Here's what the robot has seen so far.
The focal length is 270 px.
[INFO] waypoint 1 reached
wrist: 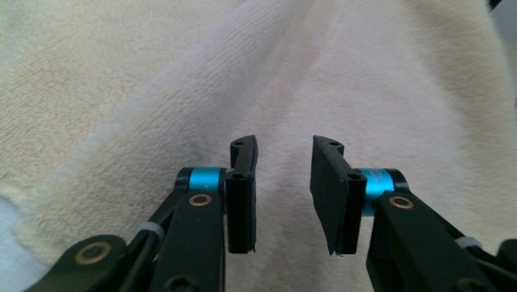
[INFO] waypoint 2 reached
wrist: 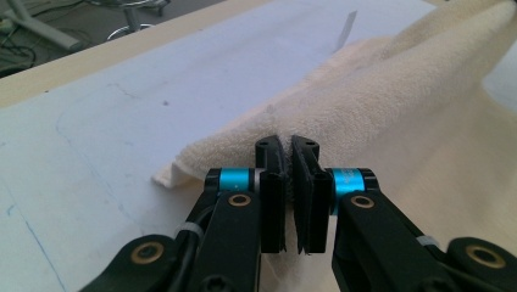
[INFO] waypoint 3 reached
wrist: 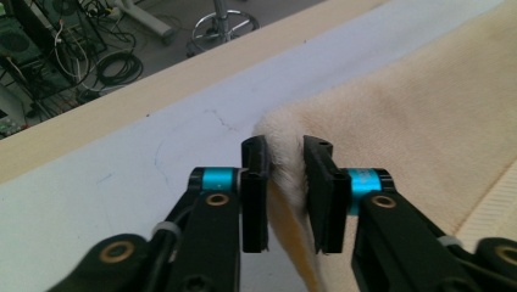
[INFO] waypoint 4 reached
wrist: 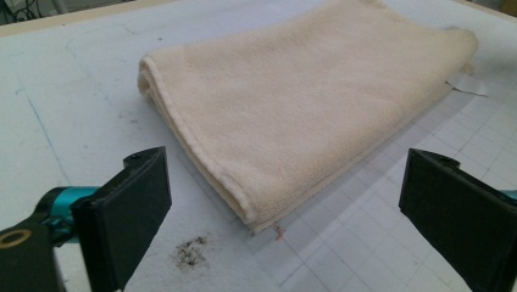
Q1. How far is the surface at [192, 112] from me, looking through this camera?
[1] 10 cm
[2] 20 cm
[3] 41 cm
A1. [2]

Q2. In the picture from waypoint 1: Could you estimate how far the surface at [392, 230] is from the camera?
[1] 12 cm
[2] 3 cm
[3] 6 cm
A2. [3]

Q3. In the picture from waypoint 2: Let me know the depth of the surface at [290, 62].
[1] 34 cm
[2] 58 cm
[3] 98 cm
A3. [1]

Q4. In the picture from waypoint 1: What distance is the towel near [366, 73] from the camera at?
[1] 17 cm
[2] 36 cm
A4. [1]

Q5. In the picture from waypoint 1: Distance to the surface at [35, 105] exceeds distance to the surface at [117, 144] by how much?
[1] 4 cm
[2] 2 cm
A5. [1]

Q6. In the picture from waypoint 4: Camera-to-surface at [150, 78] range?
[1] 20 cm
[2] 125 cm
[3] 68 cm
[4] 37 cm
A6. [1]

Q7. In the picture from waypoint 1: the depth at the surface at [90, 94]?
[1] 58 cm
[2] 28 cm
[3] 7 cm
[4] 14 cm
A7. [4]

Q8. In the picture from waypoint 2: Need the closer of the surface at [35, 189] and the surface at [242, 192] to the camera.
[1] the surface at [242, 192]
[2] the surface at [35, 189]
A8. [1]

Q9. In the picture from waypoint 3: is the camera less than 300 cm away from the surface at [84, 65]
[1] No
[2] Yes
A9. [2]

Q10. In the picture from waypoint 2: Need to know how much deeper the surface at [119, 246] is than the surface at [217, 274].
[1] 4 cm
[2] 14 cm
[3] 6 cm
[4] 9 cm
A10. [2]

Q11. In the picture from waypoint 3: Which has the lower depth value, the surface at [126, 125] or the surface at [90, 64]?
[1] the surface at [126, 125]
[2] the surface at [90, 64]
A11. [1]

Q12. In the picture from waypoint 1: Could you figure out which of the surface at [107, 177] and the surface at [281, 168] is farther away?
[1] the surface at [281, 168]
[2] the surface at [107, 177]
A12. [1]

